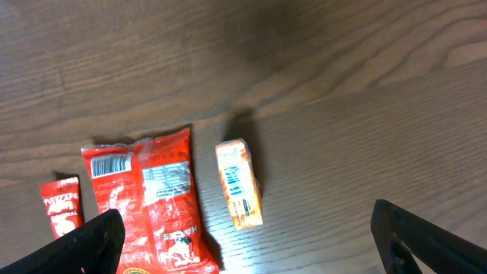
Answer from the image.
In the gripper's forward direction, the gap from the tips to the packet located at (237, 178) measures 4 in.
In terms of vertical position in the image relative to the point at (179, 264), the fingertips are further up.
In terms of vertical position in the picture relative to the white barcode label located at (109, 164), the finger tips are further down.
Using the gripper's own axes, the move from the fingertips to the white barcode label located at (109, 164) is 5 in to the left, 2 in down and 5 in forward.
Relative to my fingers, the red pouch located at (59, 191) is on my left.
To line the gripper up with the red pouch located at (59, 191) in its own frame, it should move 8 in to the left and 4 in down.
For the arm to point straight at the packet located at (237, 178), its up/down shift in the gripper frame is 2 in down.
